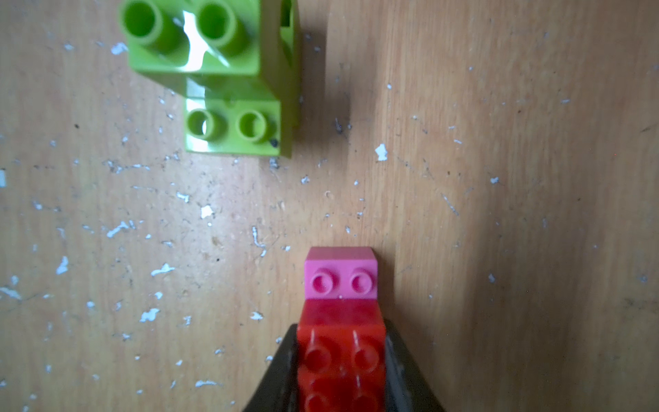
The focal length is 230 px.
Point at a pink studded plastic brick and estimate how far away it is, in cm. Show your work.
Location: (339, 269)
Edges: (304, 273), (377, 273)
Span in pixels = 377 − 304 = 73 px
Actual span ≈ 3.0 cm
Distance = focal length × actual span ÷ span in pixels = 230 × 3.0 ÷ 73 = 9.5 cm
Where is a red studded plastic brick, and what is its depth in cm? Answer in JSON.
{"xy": [342, 332], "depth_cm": 7.6}
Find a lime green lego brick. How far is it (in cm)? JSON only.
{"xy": [248, 127], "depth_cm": 7.3}
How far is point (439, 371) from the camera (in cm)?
12.4
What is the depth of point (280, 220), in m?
0.115
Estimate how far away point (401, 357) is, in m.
0.069
